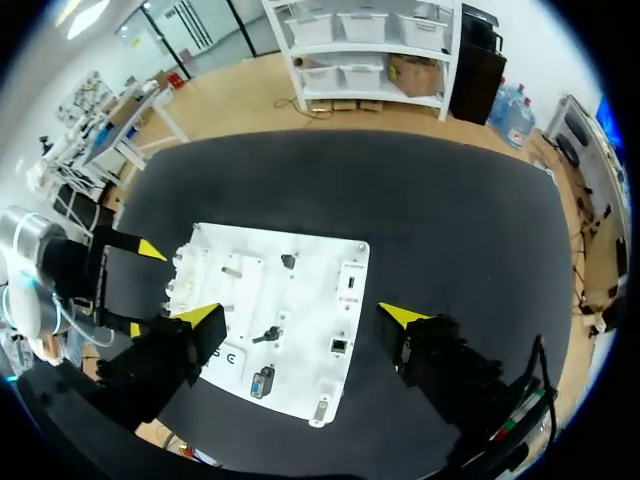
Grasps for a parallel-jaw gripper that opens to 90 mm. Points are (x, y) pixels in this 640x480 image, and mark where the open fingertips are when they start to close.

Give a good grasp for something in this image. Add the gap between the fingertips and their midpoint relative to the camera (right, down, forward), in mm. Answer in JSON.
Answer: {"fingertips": [[255, 366], [278, 395]], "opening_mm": 47, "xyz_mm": [-52, 181, 212]}

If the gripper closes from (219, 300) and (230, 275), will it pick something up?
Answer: No

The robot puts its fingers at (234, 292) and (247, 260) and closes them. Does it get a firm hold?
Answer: Yes

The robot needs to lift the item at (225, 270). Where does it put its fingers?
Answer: [[227, 283], [236, 263]]

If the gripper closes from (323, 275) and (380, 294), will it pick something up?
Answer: Yes

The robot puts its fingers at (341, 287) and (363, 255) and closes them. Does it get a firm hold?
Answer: No

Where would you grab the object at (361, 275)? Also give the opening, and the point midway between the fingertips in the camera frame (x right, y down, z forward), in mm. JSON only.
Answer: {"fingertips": [[330, 281], [373, 287]], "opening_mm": 52, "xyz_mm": [51, 61, 245]}

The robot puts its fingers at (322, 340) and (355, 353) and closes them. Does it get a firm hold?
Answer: Yes

